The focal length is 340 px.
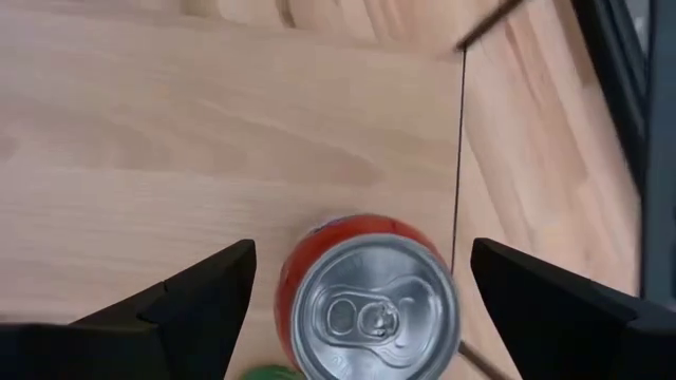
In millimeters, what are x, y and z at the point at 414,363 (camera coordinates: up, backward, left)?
(-57, -114, -27)

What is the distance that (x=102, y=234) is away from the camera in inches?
8.72

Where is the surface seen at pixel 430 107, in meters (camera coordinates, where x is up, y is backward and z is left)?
(0.061, -0.247, -0.069)

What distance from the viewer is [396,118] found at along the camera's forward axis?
244 millimetres

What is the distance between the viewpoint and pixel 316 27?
275mm

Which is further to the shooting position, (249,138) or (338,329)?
(249,138)

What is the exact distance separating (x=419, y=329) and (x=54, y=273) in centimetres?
23.2

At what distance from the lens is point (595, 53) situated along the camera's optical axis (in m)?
0.301

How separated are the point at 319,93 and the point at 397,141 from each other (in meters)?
0.064

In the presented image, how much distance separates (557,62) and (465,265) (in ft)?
0.650

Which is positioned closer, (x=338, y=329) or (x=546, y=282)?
(x=546, y=282)

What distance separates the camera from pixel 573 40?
0.999 feet

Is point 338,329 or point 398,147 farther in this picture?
point 398,147

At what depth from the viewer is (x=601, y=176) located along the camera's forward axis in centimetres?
30.6

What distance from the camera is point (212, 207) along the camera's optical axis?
22.8cm

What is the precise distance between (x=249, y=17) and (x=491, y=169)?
0.771 ft

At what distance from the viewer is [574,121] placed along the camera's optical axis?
11.96 inches
